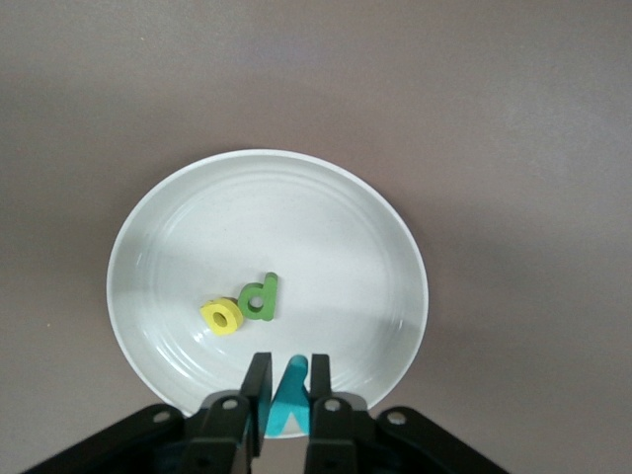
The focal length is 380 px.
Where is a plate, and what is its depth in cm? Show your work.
Location: (244, 214)
Edges: (106, 286), (425, 274)
Size in the image = √((425 - 106)² + (286 - 274)²) = 319 px
Physical size ≈ 19.4 cm
Depth = focal length × physical size / size in the image = 380 × 19.4 / 319 = 23.1 cm
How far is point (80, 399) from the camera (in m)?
0.29
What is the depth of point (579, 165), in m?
0.23
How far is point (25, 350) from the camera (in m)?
0.28
